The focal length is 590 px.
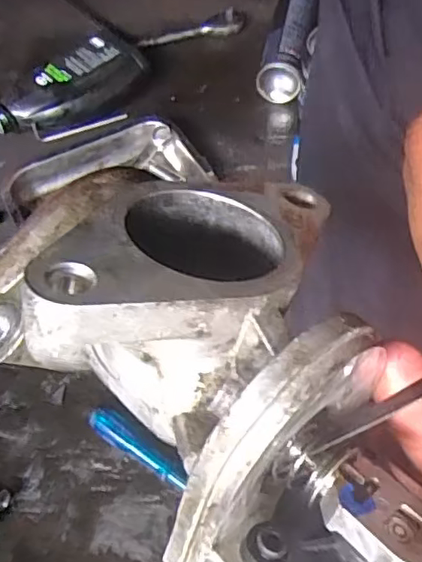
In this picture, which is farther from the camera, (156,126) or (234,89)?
(234,89)

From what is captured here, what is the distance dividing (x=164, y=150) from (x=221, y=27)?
0.833 feet

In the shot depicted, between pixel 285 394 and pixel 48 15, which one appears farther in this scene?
pixel 48 15

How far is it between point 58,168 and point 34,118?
0.10 meters

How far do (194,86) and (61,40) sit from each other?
0.889 ft

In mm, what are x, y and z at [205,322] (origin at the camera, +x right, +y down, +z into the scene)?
(-1, 9, 125)

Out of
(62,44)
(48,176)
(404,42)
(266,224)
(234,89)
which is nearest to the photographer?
(266,224)

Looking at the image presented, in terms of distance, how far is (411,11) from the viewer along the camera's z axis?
0.30 m

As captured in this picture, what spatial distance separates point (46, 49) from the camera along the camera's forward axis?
1.00 metres

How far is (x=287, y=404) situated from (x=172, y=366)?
0.03m

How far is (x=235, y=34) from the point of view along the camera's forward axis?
0.94 metres

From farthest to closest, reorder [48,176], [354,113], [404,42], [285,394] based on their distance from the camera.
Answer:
[48,176], [354,113], [404,42], [285,394]

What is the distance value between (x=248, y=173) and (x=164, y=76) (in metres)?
0.23

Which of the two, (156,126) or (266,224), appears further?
(156,126)

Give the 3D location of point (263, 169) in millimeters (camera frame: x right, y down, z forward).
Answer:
(74, -156, 832)

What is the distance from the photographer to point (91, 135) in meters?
0.86

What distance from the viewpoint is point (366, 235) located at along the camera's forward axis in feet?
1.29

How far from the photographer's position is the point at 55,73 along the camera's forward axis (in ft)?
2.77

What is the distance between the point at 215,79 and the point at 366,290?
0.61 metres

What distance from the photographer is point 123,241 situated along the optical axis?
0.13 meters

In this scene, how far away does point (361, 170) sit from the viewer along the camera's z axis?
36.9cm

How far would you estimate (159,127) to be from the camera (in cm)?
80.6

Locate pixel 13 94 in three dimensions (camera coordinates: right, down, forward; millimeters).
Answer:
(-282, -267, 838)
